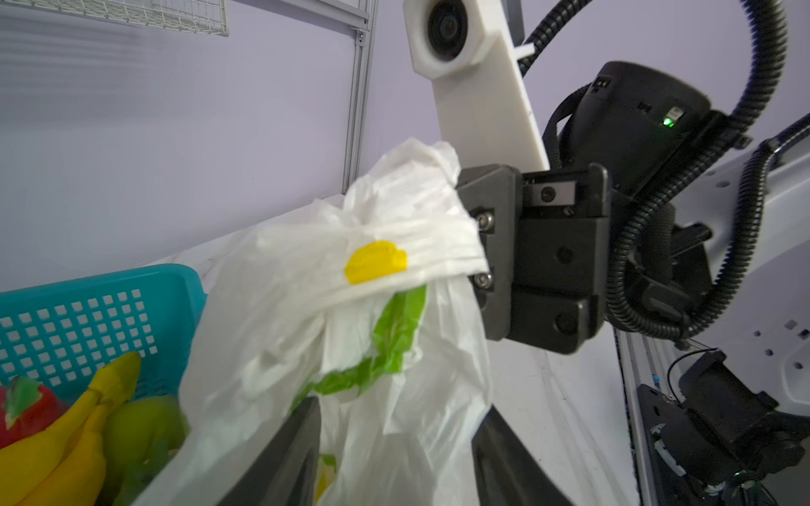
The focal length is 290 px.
[request] tool tip to the teal basket at pixel column 74, row 324, distance please
[reply] 35.8 cm.
